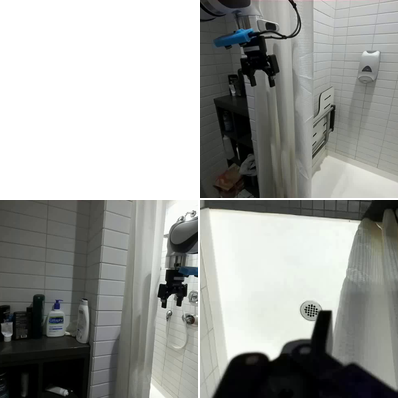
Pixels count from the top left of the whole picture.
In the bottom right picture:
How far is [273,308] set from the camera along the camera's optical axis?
1616 mm

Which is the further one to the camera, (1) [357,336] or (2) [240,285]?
(2) [240,285]

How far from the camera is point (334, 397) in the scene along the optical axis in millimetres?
92

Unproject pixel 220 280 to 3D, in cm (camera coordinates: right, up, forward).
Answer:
(-38.0, 9.1, 158.7)

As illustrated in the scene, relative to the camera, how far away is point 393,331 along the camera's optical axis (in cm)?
35.2

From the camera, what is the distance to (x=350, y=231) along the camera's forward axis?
129.9 cm

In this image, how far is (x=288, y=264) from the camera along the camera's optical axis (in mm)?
1455

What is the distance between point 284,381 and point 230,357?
178.5 cm

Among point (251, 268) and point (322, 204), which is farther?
point (251, 268)

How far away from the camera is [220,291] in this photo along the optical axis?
1.625m

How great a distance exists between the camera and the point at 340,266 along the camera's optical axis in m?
1.388

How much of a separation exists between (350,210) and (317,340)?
1.218 m

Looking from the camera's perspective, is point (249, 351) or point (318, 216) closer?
point (318, 216)

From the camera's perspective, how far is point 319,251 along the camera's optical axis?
138.1 centimetres

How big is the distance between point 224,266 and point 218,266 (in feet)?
0.095

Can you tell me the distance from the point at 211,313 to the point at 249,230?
0.476m

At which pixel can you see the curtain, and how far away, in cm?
(382, 328), 37.2 cm

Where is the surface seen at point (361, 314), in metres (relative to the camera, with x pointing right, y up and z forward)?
(0.082, -0.021, 0.390)
